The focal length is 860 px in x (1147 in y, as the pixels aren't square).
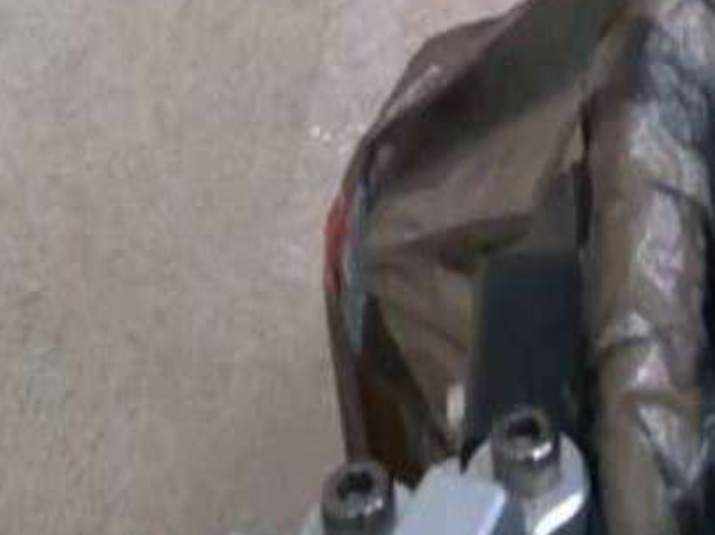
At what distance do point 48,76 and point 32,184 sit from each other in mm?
59

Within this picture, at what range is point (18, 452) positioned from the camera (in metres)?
0.466

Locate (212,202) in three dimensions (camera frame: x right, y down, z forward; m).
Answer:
(-0.079, -0.029, 0.517)

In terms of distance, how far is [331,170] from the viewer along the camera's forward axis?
521mm

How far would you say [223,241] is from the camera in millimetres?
506

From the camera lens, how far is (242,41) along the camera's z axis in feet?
1.838

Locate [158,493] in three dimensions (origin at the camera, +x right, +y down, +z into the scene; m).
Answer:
(-0.094, 0.082, 0.453)

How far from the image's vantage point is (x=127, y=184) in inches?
20.59

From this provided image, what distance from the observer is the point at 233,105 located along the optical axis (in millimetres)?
543

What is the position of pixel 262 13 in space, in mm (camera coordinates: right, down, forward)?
(-58, -123, 569)

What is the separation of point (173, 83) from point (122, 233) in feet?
0.268

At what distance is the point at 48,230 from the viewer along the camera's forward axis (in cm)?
51.4

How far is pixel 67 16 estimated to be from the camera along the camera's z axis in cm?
57.1

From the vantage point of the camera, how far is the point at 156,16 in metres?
0.570
